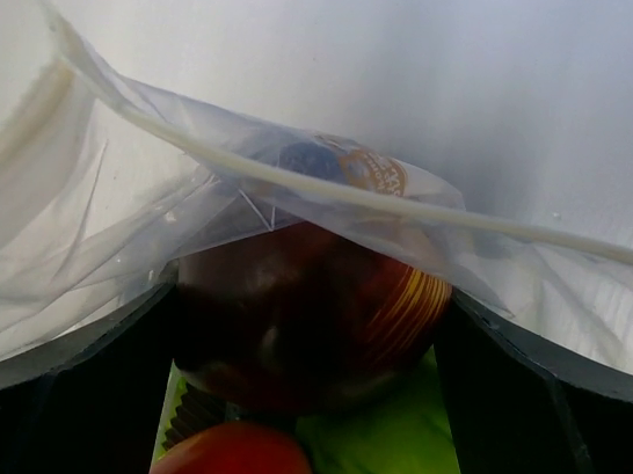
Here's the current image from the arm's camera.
Operator: how far apart pixel (162, 165) and pixel (155, 36)
Use centimeters.
Robot: Roughly 7.1 cm
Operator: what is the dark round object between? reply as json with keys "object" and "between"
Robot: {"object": "dark round object", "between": "the two black gripper fingers"}
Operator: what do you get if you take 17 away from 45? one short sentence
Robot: 45 minus 17 is 28.
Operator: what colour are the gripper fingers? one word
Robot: black
Operator: Taking depth into account, what's the distance between pixel (11, 362) and the dark maroon ball at pixel (296, 321) (centimeters)?
Robot: Roughly 5.7 cm
Operator: How far from the camera would you say pixel (162, 165) is (centimeters)?
Robot: Roughly 22.8 cm
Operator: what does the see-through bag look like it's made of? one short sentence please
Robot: it looks like it's made of thin clear plastic.
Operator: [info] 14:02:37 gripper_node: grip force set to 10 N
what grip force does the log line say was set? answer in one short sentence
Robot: the grip force was set to 10 N.
Operator: Quick one: depth of the dark maroon ball at pixel (296, 321) (centimeters)?
Robot: Roughly 10.6 cm
